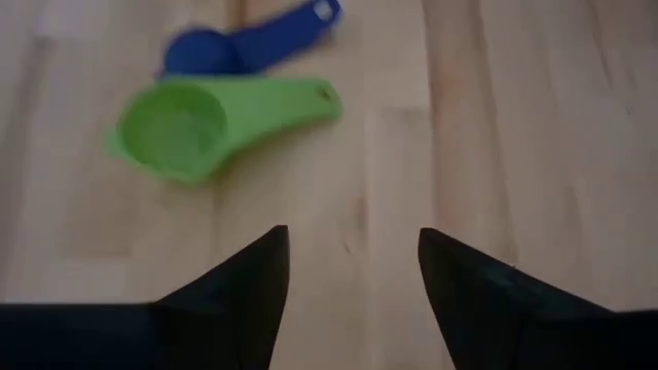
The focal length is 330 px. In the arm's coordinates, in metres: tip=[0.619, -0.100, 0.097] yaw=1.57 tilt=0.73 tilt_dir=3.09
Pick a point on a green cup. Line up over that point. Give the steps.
Green cup: at (192, 119)
Going straight down, the gripper lands at: (344, 277)
Offset right in the image ≈ -0.085 m
Offset up in the image ≈ 0.082 m
Image right, in the arm's axes = (cos(yaw), sin(yaw)) = (cos(1.57), sin(1.57)) = (0.001, 1.000)
Image up, in the arm's axes = (-sin(yaw), cos(yaw)) = (-1.000, 0.001)
Move = offset right × image right + offset up × image up = -0.085 × (0.001, 1.000) + 0.082 × (-1.000, 0.001) = (-0.082, -0.085) m
New position = tip + move = (0.619, -0.100) + (-0.082, -0.085) = (0.537, -0.185) m
Length of the move = √((-0.082)² + (-0.085)²) = 0.118 m
Lined up to begin with (within 0.02 m)? 0.118 ≥ 0.02, so no
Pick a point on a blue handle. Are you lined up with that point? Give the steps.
Blue handle: at (207, 51)
Going straight down, the gripper lands at: (344, 277)
Offset right in the image ≈ -0.085 m
Offset up in the image ≈ 0.132 m
Image right, in the arm's axes = (cos(yaw), sin(yaw)) = (cos(1.57), sin(1.57)) = (0.001, 1.000)
Image up, in the arm's axes = (-sin(yaw), cos(yaw)) = (-1.000, 0.001)
Move = offset right × image right + offset up × image up = -0.085 × (0.001, 1.000) + 0.132 × (-1.000, 0.001) = (-0.132, -0.085) m
New position = tip + move = (0.619, -0.100) + (-0.132, -0.085) = (0.487, -0.185) m
Length of the move = √((-0.132)² + (-0.085)²) = 0.157 m
Lined up (within 0.02 m)? 0.157 ≥ 0.02, so no
